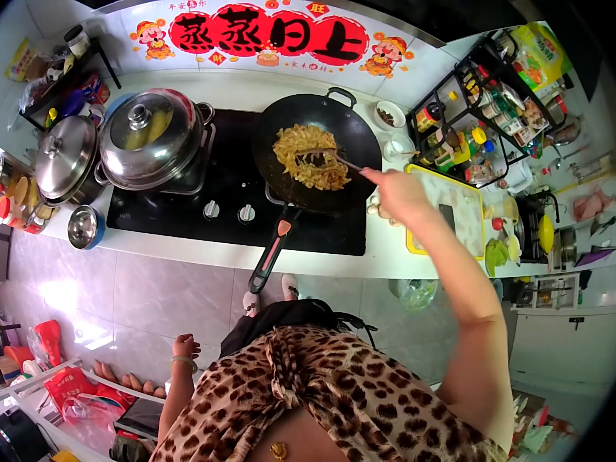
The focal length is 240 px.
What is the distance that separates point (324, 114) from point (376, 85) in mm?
266

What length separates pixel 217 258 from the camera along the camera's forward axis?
0.573m

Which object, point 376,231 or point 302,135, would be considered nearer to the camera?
point 302,135

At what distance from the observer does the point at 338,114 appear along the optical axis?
22.93 inches

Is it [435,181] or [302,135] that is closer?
[302,135]

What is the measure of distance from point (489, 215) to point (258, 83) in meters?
1.073

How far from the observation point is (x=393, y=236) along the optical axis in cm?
67.4

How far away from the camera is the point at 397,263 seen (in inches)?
26.26

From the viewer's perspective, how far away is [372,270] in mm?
655

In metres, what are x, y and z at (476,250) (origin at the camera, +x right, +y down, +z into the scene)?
(0.670, 0.077, 0.760)

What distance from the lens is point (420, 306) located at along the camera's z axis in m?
0.752

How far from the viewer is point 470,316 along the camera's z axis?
0.283m

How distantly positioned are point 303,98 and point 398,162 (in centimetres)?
37.8

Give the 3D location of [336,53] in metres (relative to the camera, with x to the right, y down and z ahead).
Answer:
(0.095, -0.514, 0.543)

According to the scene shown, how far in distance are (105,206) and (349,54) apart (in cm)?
83.0

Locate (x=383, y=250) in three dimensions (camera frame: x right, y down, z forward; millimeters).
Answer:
(222, 55, 666)

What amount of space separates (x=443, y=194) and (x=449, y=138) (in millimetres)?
210

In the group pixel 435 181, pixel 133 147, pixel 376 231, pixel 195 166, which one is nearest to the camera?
pixel 133 147

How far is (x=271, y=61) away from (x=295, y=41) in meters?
0.112

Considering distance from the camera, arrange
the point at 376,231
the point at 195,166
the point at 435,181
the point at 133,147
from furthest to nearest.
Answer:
the point at 435,181 > the point at 376,231 > the point at 195,166 > the point at 133,147

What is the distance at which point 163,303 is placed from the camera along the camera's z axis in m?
1.119

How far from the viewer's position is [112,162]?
0.366 meters
